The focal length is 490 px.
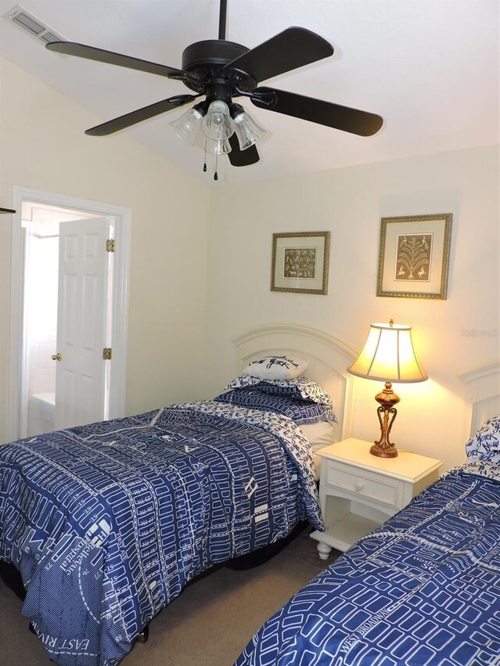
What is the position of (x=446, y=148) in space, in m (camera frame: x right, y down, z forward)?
(1.11, -1.04, 2.74)

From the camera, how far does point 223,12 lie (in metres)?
1.66

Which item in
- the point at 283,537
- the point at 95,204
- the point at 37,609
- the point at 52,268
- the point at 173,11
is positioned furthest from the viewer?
the point at 52,268

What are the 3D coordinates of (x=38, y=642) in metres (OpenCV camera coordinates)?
(-0.88, 1.29, 2.02)

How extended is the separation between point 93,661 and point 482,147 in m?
3.00

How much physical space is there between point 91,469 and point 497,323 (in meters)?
2.18

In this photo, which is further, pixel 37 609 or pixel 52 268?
pixel 52 268

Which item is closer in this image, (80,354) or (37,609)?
(37,609)

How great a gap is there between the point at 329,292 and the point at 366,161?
0.87 m

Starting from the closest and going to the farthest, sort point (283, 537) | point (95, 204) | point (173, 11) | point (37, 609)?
point (37, 609) < point (173, 11) < point (283, 537) < point (95, 204)

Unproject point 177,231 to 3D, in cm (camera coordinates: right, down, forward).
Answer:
(-59, -83, 394)

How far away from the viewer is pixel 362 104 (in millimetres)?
2520

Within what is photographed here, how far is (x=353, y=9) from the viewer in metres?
1.93

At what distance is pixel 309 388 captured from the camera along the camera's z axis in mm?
3114

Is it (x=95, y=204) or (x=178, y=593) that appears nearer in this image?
(x=178, y=593)

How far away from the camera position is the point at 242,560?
8.29ft

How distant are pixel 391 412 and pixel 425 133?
1559mm

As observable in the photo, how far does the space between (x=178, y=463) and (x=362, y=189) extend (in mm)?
2077

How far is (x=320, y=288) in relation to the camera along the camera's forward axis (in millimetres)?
3393

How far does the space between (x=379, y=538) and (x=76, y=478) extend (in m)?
1.22

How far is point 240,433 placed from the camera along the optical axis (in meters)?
2.64

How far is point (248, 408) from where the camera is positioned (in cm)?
306

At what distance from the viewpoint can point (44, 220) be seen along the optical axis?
476 centimetres
